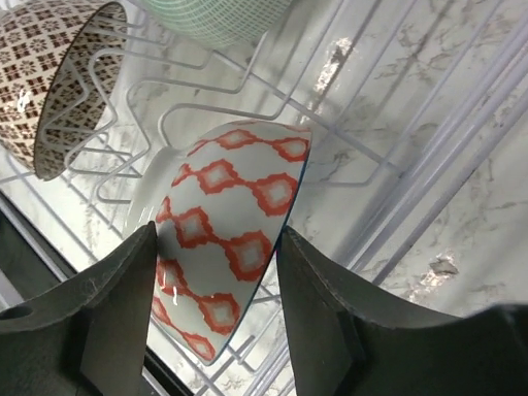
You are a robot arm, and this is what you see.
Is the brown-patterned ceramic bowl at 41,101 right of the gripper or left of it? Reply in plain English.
The side of the gripper that the brown-patterned ceramic bowl at 41,101 is on is the left.
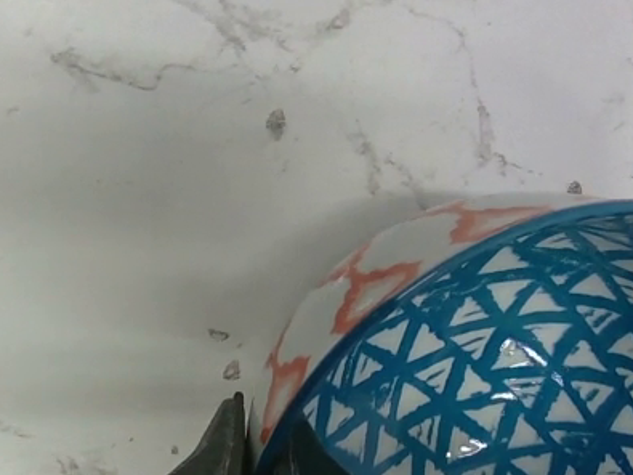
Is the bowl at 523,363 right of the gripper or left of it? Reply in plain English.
The side of the gripper that the bowl at 523,363 is on is the right.
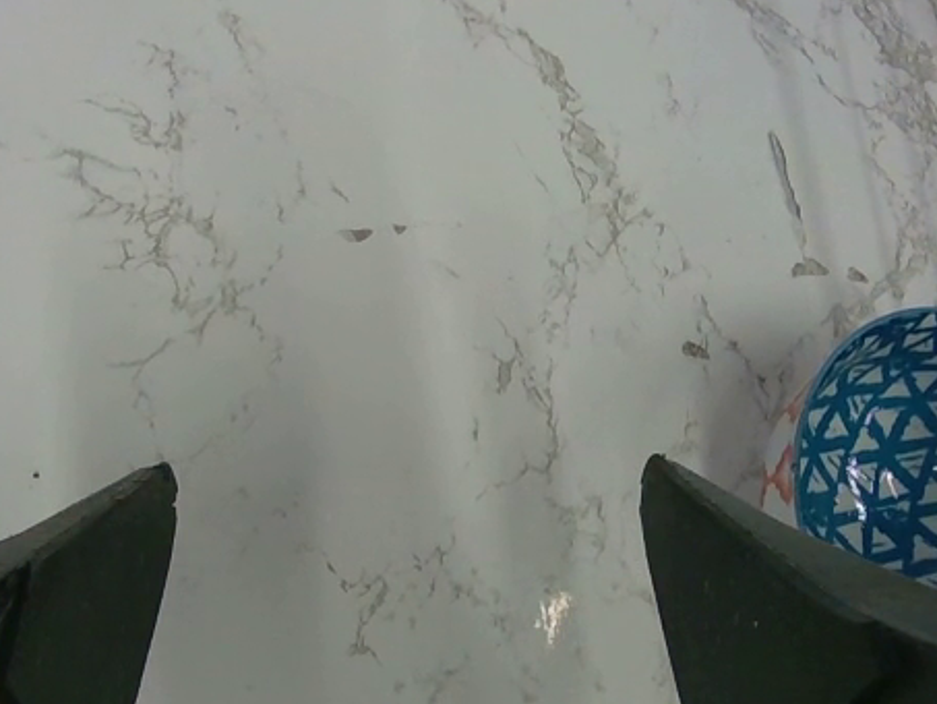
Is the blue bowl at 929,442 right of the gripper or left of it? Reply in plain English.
The side of the gripper that the blue bowl at 929,442 is on is the right.
